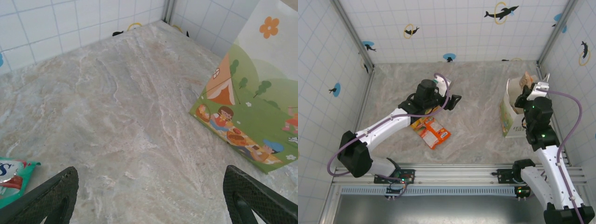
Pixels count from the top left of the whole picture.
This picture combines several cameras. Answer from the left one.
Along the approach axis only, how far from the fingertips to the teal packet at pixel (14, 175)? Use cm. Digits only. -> 13.5
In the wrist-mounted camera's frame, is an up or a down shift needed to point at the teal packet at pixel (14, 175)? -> down
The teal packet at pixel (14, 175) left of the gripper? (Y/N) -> Y
